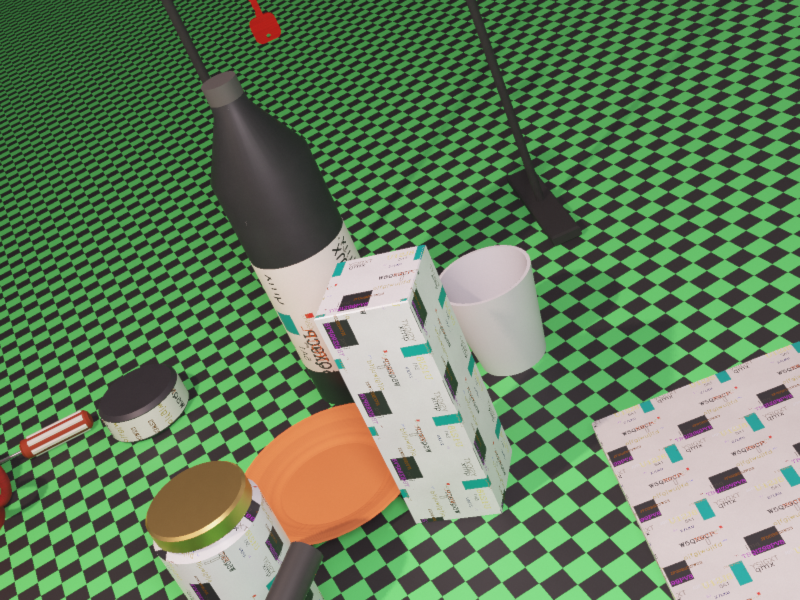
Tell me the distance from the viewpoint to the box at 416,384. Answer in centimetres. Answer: about 80.4 cm
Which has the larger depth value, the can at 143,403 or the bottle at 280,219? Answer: the can
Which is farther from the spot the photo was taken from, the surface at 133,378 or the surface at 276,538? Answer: the surface at 133,378
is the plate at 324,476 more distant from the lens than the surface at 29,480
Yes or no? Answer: no
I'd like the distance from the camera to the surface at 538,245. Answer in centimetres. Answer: about 115.1 cm
